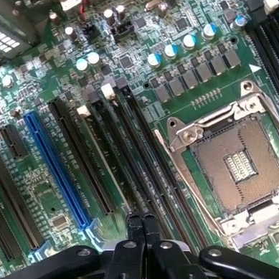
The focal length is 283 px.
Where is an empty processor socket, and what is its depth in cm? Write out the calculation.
Location: (240, 165)
Edges: (222, 129), (258, 202)
Apparent size = √((258 - 222)² + (202 - 129)²) = 81 px
Real size ≈ 5.7 cm
Depth = focal length · real size / apparent size = 283 · 5.7 / 81 = 19.9 cm
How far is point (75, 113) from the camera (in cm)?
20.6
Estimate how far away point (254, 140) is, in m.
0.194
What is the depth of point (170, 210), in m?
0.201
